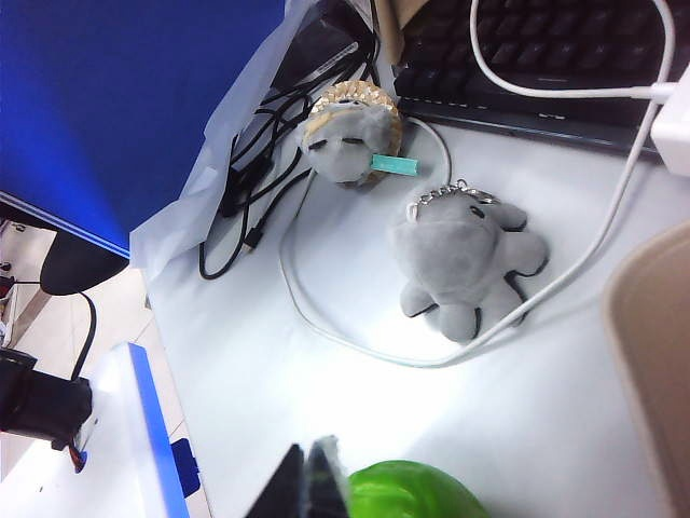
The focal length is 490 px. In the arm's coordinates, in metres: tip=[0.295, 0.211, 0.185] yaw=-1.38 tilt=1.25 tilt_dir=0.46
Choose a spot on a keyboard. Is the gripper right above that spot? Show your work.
Keyboard: pixel (540, 43)
Going straight down, the gripper lands: below the image
Gap right in the image ≈ 0.049 m
Gap up in the image ≈ 0.230 m
Image right, in the arm's axes = (cos(yaw), sin(yaw)) = (cos(-1.38), sin(-1.38)) = (0.190, -0.982)
Image up, in the arm's axes = (-sin(yaw), cos(yaw)) = (0.982, 0.190)
Move = gap right × image right + gap up × image up = 0.049 × (0.190, -0.982) + 0.230 × (0.982, 0.190) = (0.235, -0.004) m
Target = tip + move = (0.295, 0.211) + (0.235, -0.004) = (0.530, 0.207) m
Distance to move = √(0.235² + (-0.004)²) = 0.235 m
Lined up (within 0.02 m)? 0.235 ≥ 0.02, so no
